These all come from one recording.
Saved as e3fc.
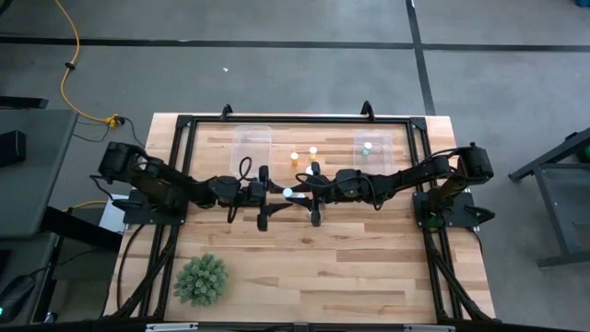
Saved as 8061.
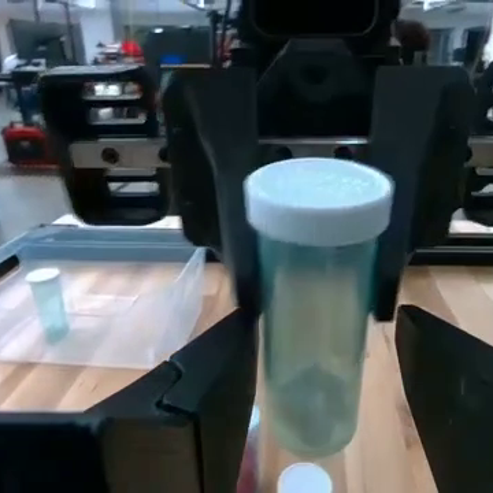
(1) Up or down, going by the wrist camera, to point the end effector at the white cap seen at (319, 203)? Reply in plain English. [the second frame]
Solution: In the camera picture, the vertical way to aim at the white cap seen at (319, 203) is up.
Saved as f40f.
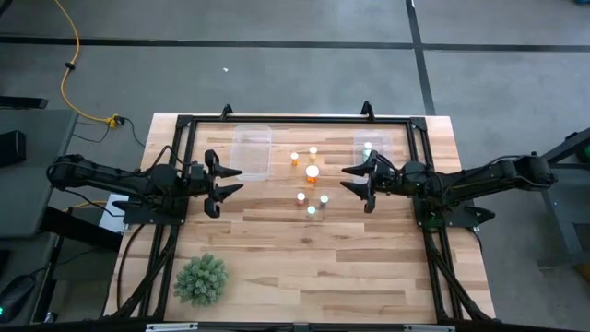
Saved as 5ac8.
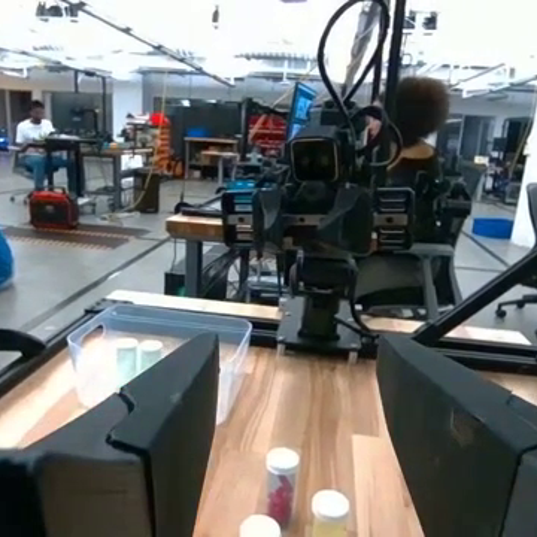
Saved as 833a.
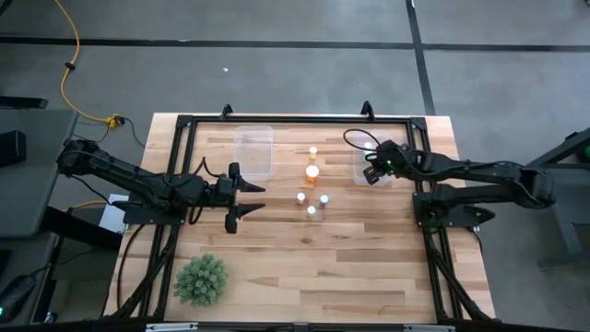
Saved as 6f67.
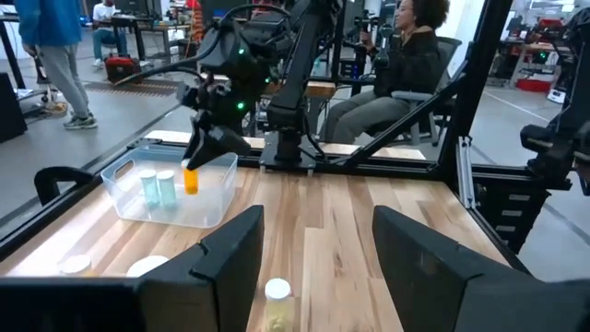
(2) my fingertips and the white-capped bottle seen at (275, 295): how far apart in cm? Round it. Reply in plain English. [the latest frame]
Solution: Measured from the fingertips, the white-capped bottle seen at (275, 295) is 23 cm away.
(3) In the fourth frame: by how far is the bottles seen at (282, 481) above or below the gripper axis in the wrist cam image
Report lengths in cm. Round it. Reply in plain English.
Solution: Viewed through the wrist-mounted camera, the bottles seen at (282, 481) are displaced vertically from the gripper's boresight by 24 cm down.
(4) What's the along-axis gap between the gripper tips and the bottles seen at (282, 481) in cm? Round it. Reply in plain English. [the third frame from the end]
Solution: The forward distance from the fingertips along the tool axis to the bottles seen at (282, 481) is 22 cm.
